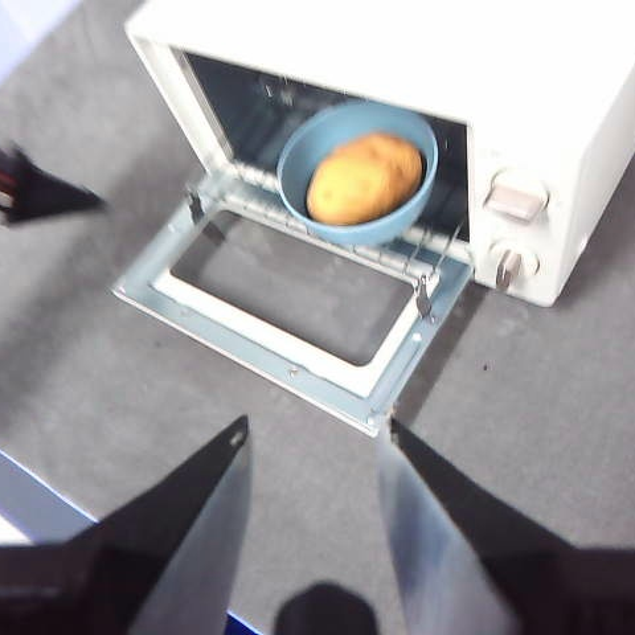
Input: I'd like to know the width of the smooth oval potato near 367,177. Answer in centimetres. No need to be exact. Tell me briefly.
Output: The smooth oval potato near 367,177 is roughly 6 cm across.
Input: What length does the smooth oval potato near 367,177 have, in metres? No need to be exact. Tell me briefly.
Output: In real life, the smooth oval potato near 367,177 is about 0.09 m long.
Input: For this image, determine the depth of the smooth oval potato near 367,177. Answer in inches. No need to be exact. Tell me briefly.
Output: The camera sees the smooth oval potato near 367,177 at a depth of 17 in.
